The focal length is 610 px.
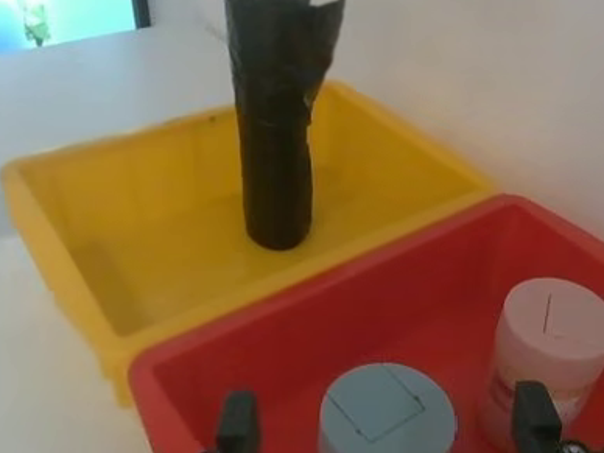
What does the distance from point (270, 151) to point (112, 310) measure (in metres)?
0.133

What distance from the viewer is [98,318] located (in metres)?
0.282

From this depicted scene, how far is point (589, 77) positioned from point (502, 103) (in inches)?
2.67

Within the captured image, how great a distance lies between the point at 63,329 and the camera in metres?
0.368

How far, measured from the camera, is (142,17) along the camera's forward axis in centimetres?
81.5

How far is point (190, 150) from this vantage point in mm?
424

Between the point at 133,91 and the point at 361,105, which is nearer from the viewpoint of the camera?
the point at 361,105

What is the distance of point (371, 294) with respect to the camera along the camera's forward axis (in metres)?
0.312

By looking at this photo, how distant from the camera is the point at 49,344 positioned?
1.177ft

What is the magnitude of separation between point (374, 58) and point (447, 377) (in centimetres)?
28.6

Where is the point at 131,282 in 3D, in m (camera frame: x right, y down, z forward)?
(-0.106, 0.036, 0.394)

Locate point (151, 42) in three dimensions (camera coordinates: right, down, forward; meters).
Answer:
(-0.156, -0.192, 0.671)

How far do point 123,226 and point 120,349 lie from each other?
174 mm

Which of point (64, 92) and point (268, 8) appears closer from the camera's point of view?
point (268, 8)

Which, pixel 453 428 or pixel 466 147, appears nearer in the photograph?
pixel 453 428

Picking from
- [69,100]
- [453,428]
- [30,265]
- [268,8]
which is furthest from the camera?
[69,100]

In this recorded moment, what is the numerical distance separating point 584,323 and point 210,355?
16.3 cm

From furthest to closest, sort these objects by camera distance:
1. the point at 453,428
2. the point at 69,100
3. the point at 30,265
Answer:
the point at 69,100, the point at 30,265, the point at 453,428

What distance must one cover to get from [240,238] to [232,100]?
19.8 centimetres

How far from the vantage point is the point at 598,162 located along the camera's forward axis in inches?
14.52

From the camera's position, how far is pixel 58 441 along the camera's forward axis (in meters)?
0.308

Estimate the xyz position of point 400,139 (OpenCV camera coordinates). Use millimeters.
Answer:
(66, -58, 408)

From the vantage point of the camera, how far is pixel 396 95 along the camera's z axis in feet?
1.642
